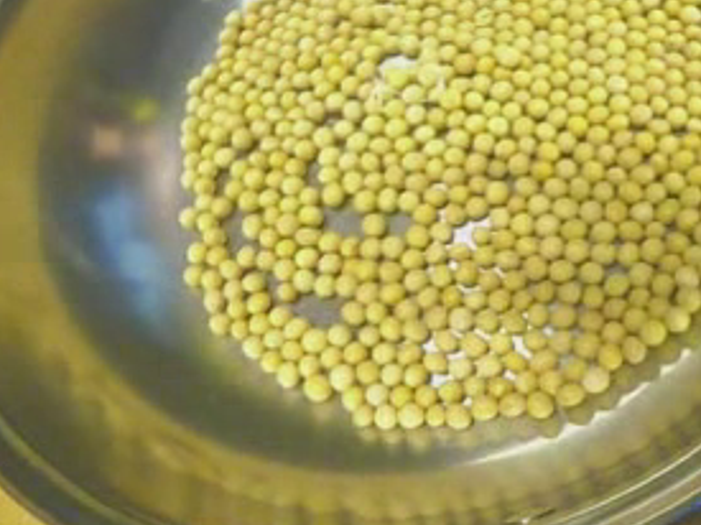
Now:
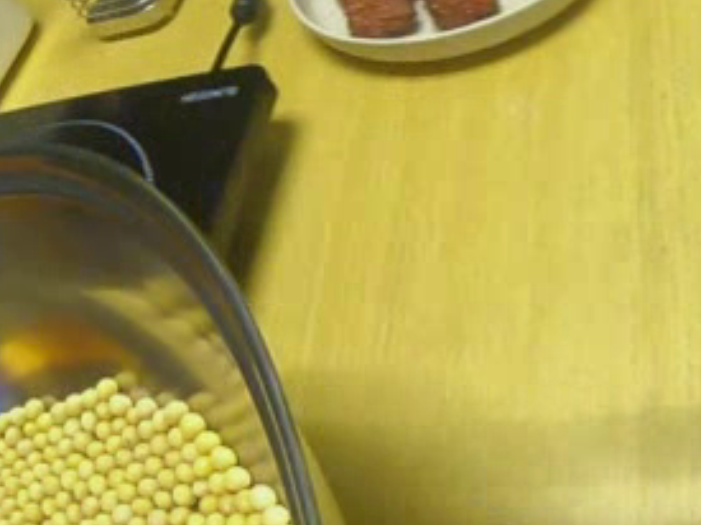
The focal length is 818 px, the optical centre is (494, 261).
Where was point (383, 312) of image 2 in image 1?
hidden
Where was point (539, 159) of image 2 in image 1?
out of view
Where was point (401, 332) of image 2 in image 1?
hidden
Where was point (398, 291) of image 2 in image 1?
hidden
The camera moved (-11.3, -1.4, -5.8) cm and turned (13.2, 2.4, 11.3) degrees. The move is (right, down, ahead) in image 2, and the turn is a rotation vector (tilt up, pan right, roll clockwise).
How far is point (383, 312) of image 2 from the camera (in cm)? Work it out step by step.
In image 1: hidden, so can't triangulate
Depth by eye ≈ 35.8 cm
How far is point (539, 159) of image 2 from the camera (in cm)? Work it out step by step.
In image 1: out of view, so can't triangulate
Depth by eye ≈ 38.6 cm
